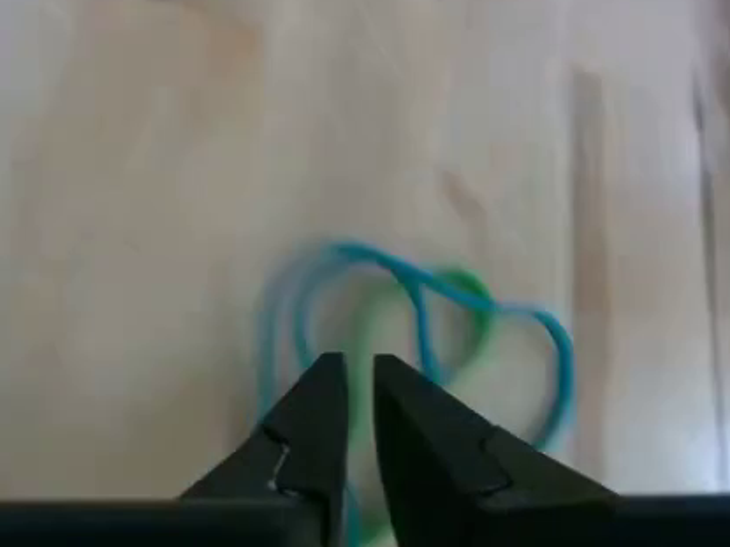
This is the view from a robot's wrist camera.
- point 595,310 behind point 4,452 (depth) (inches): 2.0
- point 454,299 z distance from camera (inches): 5.6
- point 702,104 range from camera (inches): 7.3
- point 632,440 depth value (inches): 5.8
